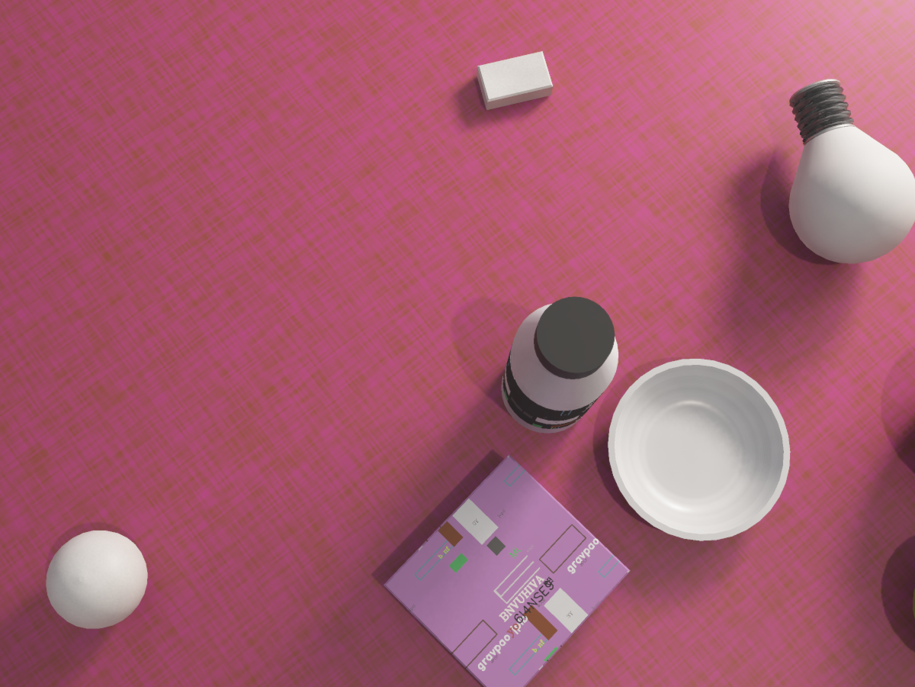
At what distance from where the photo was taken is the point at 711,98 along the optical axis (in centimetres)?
55.1

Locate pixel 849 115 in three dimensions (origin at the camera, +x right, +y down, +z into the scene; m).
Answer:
(0.191, -0.111, 0.515)

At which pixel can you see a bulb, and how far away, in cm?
[845,182], 48.3 cm

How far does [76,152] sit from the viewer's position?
539mm

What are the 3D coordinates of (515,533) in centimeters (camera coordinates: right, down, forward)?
(2.6, 8.6, 47.5)

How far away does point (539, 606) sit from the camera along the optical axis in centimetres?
46.9

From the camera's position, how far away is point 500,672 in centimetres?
46.2

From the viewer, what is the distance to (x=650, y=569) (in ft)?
1.63

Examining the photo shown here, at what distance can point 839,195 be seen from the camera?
19.04 inches

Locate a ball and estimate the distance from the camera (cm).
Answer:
(96,579), 45.1 cm

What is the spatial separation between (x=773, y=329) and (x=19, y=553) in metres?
0.38

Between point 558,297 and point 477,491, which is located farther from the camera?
point 558,297

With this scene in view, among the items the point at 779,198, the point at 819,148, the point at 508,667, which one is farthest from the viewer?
the point at 779,198

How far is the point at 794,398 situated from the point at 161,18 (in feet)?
1.24

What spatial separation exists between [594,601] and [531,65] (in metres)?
0.27

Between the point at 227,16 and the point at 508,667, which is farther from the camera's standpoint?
the point at 227,16

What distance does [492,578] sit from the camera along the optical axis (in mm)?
471

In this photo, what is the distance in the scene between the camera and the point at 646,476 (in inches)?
19.78

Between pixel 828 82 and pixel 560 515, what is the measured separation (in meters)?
0.24
